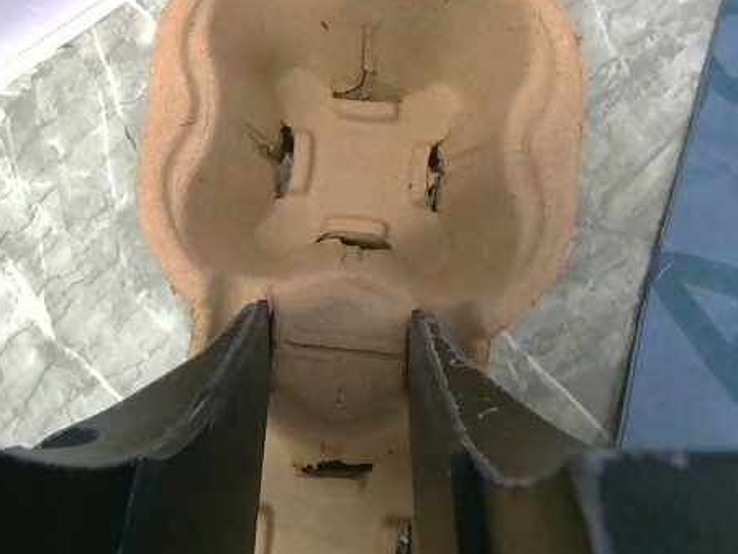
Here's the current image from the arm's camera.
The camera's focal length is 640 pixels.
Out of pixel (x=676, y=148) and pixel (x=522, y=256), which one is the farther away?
pixel (x=676, y=148)
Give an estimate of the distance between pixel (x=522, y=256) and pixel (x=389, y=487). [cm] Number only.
7.5
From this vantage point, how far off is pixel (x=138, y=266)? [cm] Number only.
22.5
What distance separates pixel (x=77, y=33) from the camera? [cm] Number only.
23.4
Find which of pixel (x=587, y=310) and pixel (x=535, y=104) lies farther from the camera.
pixel (x=587, y=310)
